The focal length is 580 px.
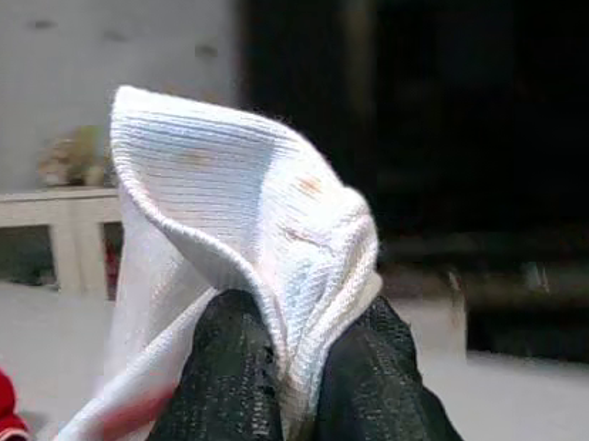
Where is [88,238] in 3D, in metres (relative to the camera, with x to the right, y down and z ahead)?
(-0.478, 0.041, 1.284)

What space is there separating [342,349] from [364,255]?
0.02m

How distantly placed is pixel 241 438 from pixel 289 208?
0.04 m

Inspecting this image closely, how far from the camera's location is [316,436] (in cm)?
7.0

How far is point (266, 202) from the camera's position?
0.10 m

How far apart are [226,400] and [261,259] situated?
1.25 inches

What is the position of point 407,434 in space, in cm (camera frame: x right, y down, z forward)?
(1.2, 2.3, 6.0)

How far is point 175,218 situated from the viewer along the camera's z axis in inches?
3.94

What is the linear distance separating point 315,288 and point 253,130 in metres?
0.03

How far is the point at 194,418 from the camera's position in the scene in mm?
61

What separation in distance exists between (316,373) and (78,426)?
0.05m

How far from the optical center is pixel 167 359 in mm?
97

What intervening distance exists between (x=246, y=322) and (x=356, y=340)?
1.4 cm

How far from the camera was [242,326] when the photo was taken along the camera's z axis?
0.07 meters

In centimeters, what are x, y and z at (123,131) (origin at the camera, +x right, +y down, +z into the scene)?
(-3.0, -1.5, 9.7)

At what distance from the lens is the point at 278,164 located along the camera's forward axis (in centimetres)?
10.0

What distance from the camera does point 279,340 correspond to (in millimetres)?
75

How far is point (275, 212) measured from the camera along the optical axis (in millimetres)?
95
